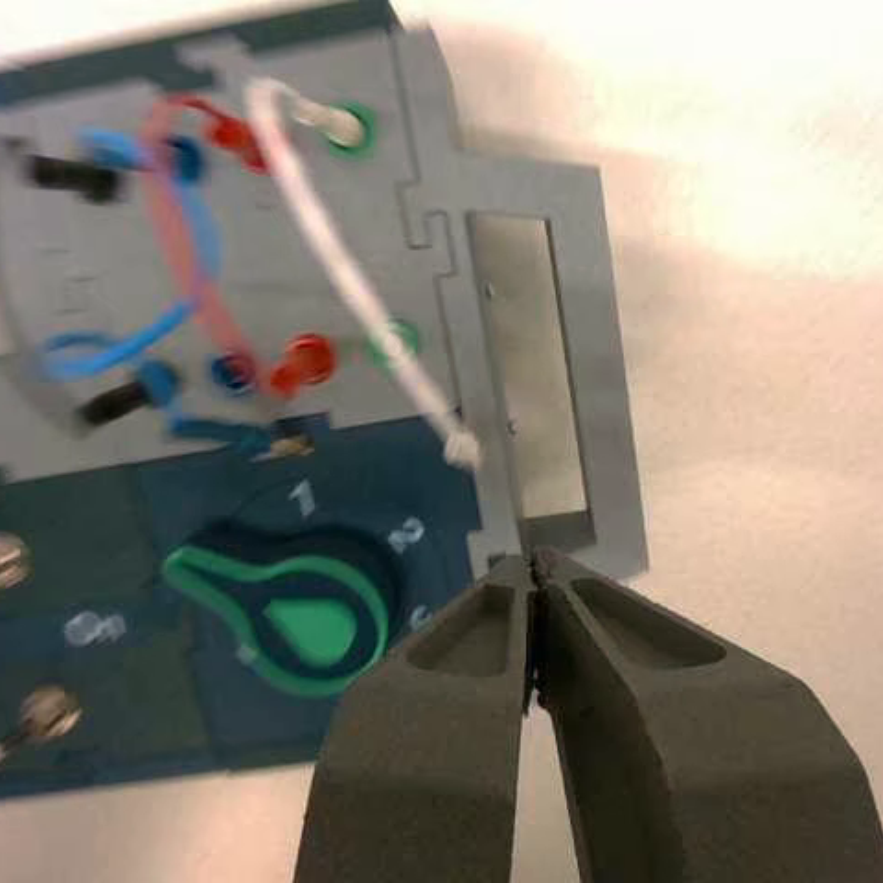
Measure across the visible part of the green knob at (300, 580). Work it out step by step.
Physical span ≈ 4.7 cm
Edges: (234, 645), (355, 527)
Span in the image = √((355 - 234)² + (645 - 527)²) = 169 px
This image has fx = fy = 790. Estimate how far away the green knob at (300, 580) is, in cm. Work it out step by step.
Depth = focal length · physical span / span in the image = 790 · 4.7 / 169 = 22.0 cm
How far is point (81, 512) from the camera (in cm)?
23.3
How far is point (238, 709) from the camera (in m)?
0.25
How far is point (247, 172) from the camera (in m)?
0.20
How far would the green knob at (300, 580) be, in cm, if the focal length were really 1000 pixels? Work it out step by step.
Depth = focal length · physical span / span in the image = 1000 · 4.7 / 169 = 27.8 cm
